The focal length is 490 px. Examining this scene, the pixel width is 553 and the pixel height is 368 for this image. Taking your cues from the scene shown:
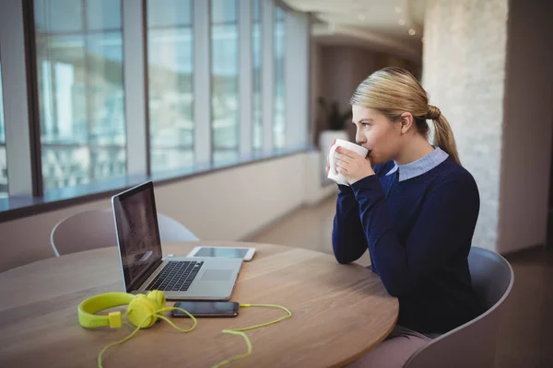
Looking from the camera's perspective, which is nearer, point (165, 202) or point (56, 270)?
point (56, 270)

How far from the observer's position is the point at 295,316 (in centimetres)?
124

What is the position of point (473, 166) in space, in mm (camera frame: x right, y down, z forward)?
(1895, -173, 4734)

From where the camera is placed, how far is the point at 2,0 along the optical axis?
2514 mm

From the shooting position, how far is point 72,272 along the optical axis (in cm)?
160

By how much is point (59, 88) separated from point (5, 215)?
3.17 metres

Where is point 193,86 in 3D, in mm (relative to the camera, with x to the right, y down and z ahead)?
(-878, -1033, 5176)

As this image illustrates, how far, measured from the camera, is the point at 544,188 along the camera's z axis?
4.89 meters

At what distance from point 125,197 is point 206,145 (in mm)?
3946

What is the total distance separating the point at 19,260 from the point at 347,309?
5.78ft

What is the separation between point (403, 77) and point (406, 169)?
0.29 m

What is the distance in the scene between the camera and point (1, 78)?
257 cm

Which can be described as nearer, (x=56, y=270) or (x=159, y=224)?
(x=56, y=270)

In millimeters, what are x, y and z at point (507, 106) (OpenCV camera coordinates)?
(2084, -703, 4438)

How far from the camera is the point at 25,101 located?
2549 mm

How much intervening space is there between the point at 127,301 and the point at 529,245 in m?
4.63

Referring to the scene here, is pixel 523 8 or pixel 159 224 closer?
pixel 159 224

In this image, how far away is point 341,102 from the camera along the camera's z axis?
42.3 feet

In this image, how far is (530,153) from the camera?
15.4ft

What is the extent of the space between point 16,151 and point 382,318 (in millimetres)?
2215

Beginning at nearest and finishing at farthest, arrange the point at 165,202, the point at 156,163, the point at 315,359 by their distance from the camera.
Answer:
1. the point at 315,359
2. the point at 165,202
3. the point at 156,163

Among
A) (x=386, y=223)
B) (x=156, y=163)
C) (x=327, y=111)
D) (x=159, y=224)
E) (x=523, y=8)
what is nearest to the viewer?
(x=386, y=223)

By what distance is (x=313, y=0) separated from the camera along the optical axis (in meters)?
7.43
